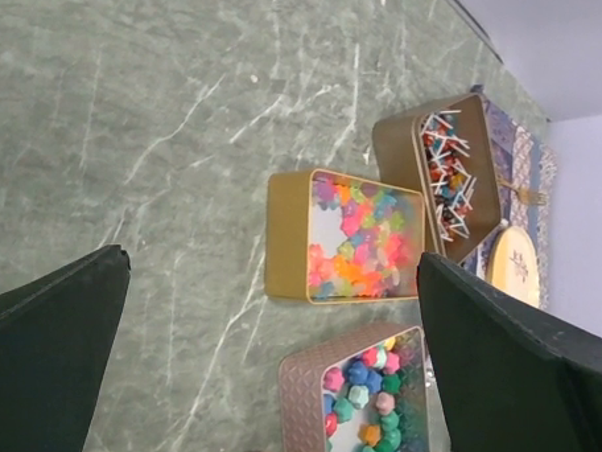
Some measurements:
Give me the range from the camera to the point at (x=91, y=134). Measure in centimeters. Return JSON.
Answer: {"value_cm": 34.3}
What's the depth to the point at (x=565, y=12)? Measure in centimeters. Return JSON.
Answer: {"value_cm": 76.0}
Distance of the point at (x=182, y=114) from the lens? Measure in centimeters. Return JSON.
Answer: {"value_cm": 39.8}
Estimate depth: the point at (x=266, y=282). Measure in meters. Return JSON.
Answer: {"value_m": 0.459}
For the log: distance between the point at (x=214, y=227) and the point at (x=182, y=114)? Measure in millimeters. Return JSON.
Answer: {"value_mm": 94}
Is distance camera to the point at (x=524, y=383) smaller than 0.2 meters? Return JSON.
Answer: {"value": true}
